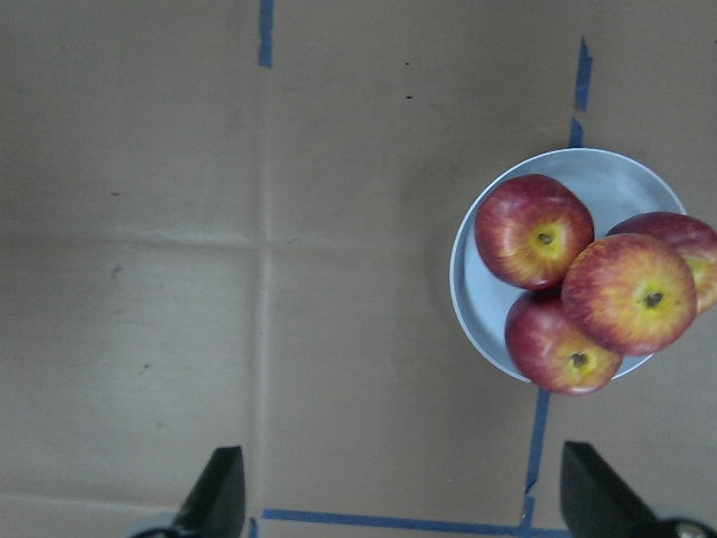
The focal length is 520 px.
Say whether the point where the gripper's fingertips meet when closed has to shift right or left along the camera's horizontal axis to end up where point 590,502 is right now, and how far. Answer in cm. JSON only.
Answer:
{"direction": "right", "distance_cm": 4.4}

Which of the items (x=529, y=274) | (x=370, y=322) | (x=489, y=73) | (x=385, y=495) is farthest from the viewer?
(x=385, y=495)

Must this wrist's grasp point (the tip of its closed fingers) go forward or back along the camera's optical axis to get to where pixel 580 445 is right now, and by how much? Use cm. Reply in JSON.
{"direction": "back", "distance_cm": 2.0}

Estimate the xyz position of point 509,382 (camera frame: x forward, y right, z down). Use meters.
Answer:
(0.428, 0.123, 0.092)

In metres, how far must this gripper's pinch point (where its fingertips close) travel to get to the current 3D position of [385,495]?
0.319

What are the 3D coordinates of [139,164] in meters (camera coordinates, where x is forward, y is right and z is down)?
(0.399, -0.169, -0.082)

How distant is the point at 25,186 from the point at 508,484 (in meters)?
0.462

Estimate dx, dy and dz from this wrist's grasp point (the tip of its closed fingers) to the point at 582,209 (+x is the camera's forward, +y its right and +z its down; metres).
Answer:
(0.174, 0.131, -0.098)

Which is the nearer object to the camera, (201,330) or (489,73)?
(489,73)

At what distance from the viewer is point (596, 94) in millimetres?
385

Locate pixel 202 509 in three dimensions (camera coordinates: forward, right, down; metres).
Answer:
(0.113, -0.034, 0.052)

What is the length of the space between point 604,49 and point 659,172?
101 mm

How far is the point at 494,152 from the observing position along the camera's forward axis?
394mm

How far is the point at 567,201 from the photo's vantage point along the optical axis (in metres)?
0.333

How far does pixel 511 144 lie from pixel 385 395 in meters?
0.223

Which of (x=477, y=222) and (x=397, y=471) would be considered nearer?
(x=477, y=222)

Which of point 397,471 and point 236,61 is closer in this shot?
point 236,61

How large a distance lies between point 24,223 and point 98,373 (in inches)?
5.26

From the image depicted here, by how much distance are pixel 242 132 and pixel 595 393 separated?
35.2 centimetres

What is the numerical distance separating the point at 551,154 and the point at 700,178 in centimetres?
12.4

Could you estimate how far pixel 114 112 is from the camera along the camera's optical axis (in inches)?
15.43

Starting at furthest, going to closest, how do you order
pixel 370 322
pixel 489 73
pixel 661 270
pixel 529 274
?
pixel 370 322, pixel 489 73, pixel 529 274, pixel 661 270

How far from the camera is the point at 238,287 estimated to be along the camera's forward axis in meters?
0.416

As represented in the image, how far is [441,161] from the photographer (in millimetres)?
395

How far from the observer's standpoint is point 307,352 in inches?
16.74

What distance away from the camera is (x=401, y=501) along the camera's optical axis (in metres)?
0.450

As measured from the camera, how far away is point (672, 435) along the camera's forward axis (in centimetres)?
43.5
